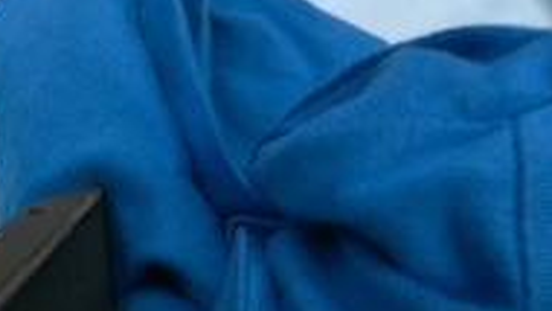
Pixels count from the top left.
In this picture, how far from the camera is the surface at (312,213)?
approx. 7.0 cm

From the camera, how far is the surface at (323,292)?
approx. 6.6 cm

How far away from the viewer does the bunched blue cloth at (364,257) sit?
approx. 6.3 cm

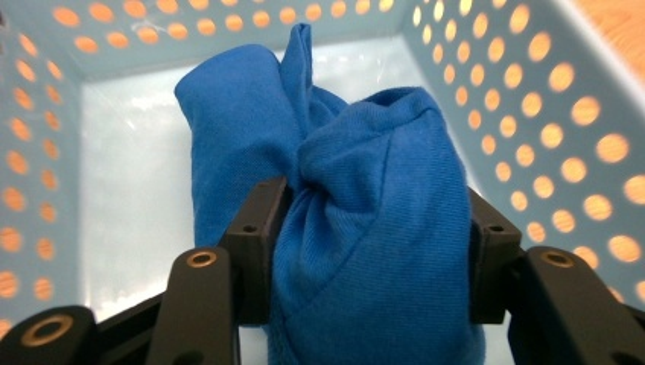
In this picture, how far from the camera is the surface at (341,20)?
approx. 19.6 cm

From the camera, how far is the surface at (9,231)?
approx. 11.1 cm

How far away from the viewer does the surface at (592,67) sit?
approx. 10.7 cm

